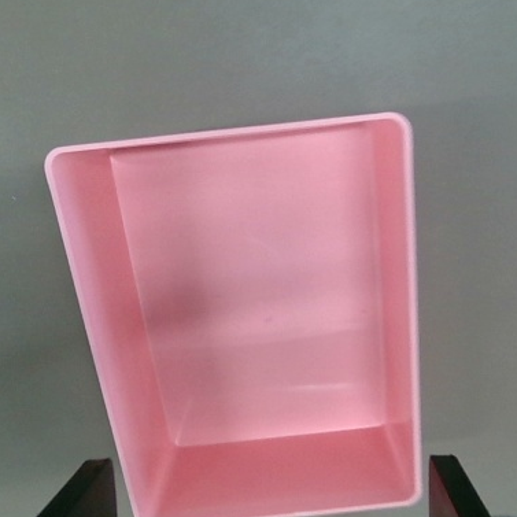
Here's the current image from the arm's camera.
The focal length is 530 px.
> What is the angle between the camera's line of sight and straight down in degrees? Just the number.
18
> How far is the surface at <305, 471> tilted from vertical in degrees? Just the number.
4
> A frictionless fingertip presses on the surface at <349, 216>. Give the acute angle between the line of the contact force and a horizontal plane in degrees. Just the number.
89
